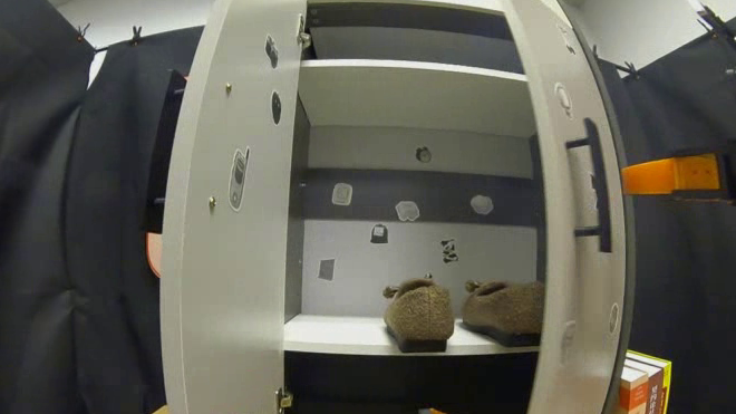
Q1. Which of the cabinet at (x=402, y=100) or pixel (x=115, y=225) is the shorter distance from the camera?
A1. The cabinet at (x=402, y=100)

Q2. Measure pixel (x=443, y=243) to the cabinet at (x=402, y=100), straight line. Round it.
A2. 33 centimeters

Q3. Let me know the depth of pixel (x=86, y=224). Round it.
A3. 78 centimeters

Q4. Does pixel (x=134, y=258) fall at a range of less than 200 centimeters from the camera?
A4. Yes

Q5. What's the straight distance from pixel (x=501, y=275) over to pixel (x=86, y=224)? Round it.
A5. 109 centimeters

Q6. If I drew a straight line from pixel (x=134, y=258) to pixel (x=115, y=225), how long would it be? Round it.
A6. 13 centimeters

Q7. Say which is more distant from the camera: pixel (x=177, y=267) or pixel (x=501, y=275).
A7. Pixel (x=501, y=275)

